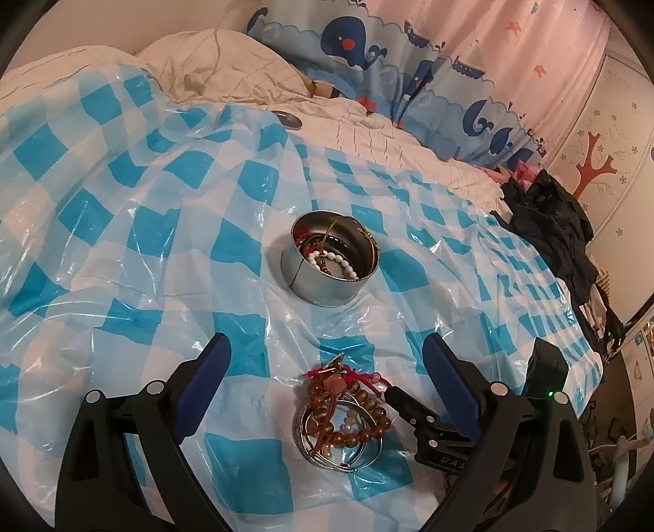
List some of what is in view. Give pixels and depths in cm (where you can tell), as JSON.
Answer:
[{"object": "rumpled cream duvet", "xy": [229, 70], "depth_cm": 58.1}, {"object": "metal lid", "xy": [287, 119], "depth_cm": 60.6}, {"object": "round metal tin", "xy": [330, 262], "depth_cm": 29.7}, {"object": "whale-print curtain", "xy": [409, 53]}, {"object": "blue-and-white checked plastic sheet", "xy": [163, 229], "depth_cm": 21.5}]

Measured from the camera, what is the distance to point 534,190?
783 mm

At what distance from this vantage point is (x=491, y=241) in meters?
0.613

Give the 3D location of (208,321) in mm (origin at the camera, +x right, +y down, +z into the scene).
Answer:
(-94, 45, 185)

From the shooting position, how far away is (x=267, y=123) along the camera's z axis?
36.2 centimetres

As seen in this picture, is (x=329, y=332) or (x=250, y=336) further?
(x=329, y=332)

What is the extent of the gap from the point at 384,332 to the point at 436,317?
0.280 feet

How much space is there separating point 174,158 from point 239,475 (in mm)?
338

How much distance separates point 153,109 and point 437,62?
1.059 m

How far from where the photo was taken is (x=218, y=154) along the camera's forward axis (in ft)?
0.964

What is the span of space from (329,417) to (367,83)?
3.653 ft

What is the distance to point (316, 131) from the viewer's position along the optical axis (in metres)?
0.633

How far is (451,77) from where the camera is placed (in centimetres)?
74.3

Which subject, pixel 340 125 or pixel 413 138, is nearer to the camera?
pixel 340 125

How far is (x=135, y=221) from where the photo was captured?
196 mm

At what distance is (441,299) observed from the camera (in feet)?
0.947

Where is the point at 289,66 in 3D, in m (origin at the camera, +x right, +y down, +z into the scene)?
(-0.138, -0.779, 0.753)

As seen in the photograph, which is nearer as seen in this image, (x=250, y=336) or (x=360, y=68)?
(x=250, y=336)
